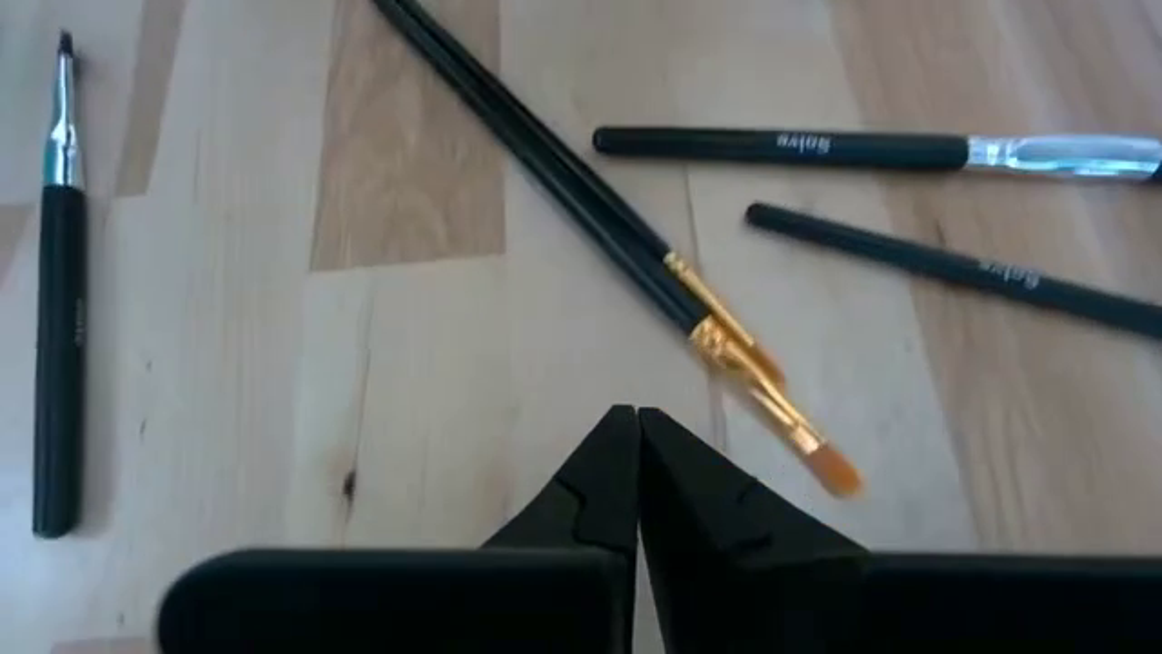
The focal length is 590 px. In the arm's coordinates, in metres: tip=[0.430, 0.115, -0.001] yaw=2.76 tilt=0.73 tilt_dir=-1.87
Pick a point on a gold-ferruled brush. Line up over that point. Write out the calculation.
Gold-ferruled brush: pixel (620, 227)
Going straight down, the gripper lands at: (637, 441)
Gap right in the picture ≈ -0.002 m
Gap up in the picture ≈ 0.046 m
Picture right, in the arm's axes = (cos(yaw), sin(yaw)) = (cos(2.76), sin(2.76)) = (-0.928, 0.372)
Picture up, in the arm's axes = (-sin(yaw), cos(yaw)) = (-0.372, -0.928)
Move = gap right * picture right + gap up * picture up = -0.002 * (-0.928, 0.372) + 0.046 * (-0.372, -0.928) = (-0.015, -0.043) m
New position = tip + move = (0.430, 0.115) + (-0.015, -0.043) = (0.415, 0.072) m
Length of the move = sqrt((-0.015)^2 + (-0.043)^2) = 0.046 m
Lined up to begin with (within 0.02 m)? 0.046 >= 0.02, so no
